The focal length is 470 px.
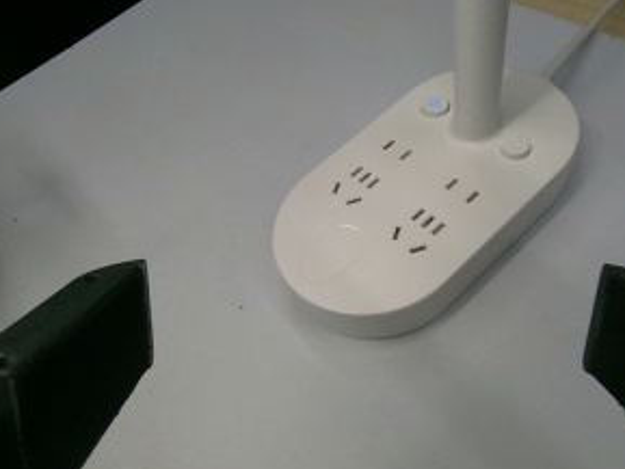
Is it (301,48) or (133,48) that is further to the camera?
(133,48)

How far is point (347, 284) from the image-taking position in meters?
0.214

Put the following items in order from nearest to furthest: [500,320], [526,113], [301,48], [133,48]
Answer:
[500,320] → [526,113] → [301,48] → [133,48]

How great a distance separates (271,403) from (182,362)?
2.24 inches

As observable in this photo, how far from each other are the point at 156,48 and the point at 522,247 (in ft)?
1.183

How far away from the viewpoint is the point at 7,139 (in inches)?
16.26

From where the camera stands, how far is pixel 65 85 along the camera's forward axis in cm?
43.7

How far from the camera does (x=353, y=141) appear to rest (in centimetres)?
26.2

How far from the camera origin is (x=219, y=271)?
0.276 meters

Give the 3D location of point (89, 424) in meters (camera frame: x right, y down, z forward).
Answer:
(-0.034, 0.029, 0.072)

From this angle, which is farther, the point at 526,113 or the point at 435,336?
the point at 526,113

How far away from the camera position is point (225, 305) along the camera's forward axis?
0.262 m

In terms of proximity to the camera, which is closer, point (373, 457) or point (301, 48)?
point (373, 457)

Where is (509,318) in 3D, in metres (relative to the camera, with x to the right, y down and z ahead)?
(0.092, 0.040, 0.217)

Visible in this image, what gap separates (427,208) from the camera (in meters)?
0.225

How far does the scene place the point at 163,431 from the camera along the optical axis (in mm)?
232

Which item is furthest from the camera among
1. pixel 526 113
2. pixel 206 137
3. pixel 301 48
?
pixel 301 48

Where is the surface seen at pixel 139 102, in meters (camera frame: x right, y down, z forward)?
(-0.143, -0.109, 0.391)

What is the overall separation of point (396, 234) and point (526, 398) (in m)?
0.090

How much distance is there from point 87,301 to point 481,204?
18.6 centimetres

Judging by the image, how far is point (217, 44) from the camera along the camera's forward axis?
0.409m

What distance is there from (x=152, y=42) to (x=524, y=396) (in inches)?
16.52

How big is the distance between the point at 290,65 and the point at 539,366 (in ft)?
0.898
